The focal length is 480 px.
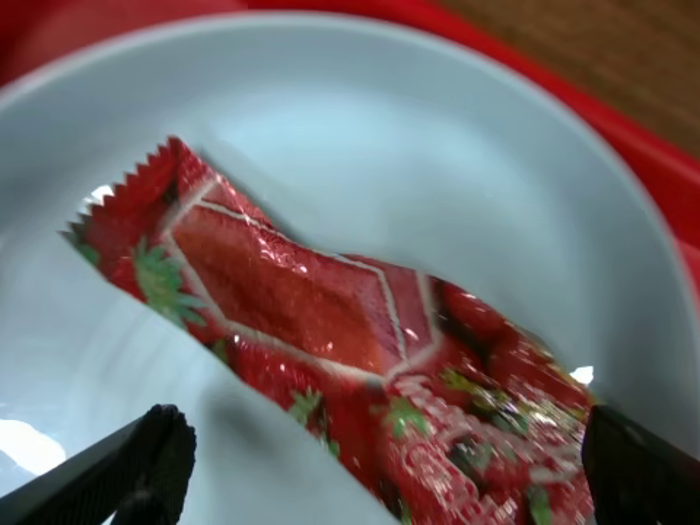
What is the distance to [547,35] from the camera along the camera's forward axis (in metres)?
0.115

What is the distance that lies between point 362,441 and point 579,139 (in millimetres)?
82

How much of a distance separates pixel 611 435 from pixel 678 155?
0.071 m

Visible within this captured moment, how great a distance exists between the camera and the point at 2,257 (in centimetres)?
10.0

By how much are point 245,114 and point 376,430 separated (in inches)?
3.00

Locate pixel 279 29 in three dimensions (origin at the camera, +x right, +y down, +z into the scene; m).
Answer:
(-0.013, -0.042, 0.086)

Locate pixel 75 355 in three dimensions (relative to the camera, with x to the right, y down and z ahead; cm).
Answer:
(-5.9, 2.0, 10.7)

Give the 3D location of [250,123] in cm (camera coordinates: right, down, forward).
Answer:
(-2.1, -3.0, 10.3)

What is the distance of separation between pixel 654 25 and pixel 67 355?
16.4 centimetres

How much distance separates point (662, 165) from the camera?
106 millimetres

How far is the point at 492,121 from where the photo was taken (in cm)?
10.0

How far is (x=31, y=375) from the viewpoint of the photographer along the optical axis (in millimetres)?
107

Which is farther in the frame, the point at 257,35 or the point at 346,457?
the point at 346,457

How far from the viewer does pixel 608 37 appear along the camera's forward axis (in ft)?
0.385

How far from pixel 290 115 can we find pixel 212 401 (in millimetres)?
67

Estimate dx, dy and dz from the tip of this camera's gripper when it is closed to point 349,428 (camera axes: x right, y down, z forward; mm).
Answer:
(-7, 3, 13)

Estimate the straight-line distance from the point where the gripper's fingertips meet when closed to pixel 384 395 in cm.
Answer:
1.5

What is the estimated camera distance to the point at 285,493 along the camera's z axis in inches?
4.58

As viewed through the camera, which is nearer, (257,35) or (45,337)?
(257,35)

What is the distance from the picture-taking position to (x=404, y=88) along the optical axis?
9.9 cm

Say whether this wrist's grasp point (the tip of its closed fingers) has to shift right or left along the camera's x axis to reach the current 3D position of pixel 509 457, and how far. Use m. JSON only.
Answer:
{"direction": "right", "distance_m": 0.032}

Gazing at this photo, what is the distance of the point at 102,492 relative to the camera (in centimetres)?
7.1

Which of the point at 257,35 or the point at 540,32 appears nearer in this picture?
the point at 257,35

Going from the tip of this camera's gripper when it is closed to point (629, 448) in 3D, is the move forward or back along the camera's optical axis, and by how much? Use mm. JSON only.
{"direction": "back", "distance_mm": 21}
